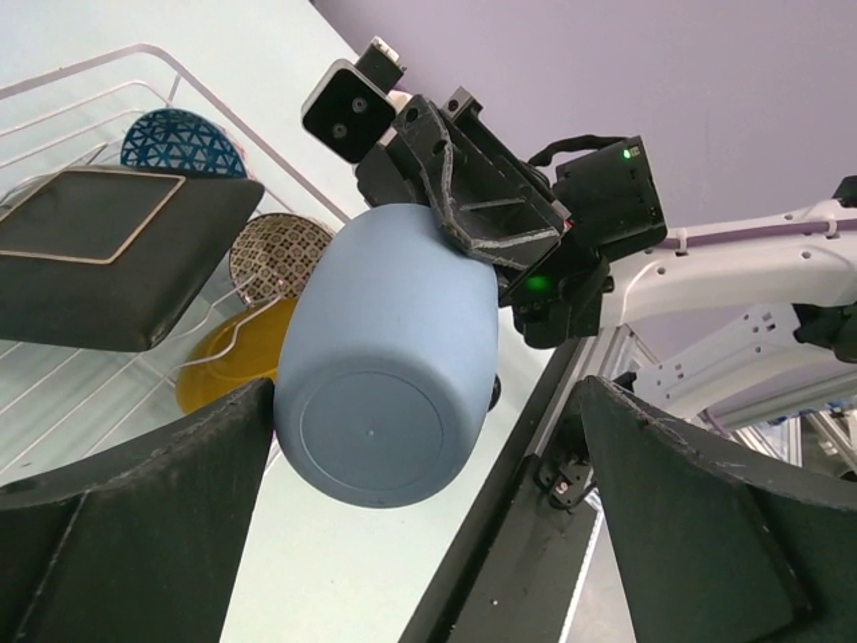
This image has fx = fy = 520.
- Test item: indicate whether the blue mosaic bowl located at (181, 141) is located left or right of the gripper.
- Left.
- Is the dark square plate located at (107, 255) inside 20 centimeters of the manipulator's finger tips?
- No.
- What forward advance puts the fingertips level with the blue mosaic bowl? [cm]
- 32.2 centimeters.
